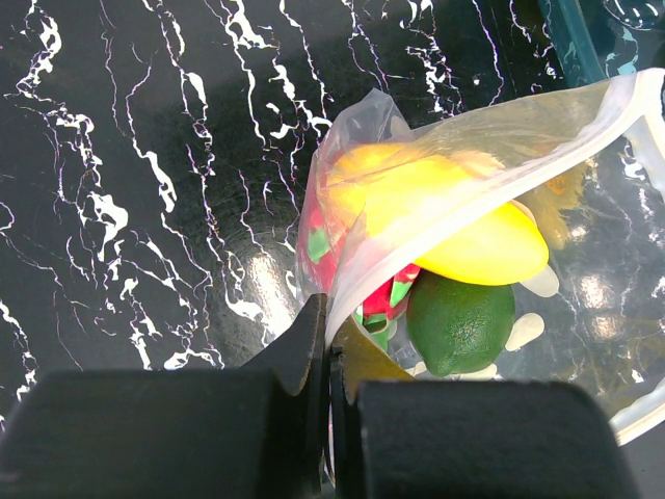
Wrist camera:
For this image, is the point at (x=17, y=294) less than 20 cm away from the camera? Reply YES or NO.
NO
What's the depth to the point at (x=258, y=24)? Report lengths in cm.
32.4 cm
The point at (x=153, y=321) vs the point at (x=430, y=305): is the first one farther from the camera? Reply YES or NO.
YES
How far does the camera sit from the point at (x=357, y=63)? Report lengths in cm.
32.7 cm
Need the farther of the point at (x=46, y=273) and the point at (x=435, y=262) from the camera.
the point at (x=46, y=273)
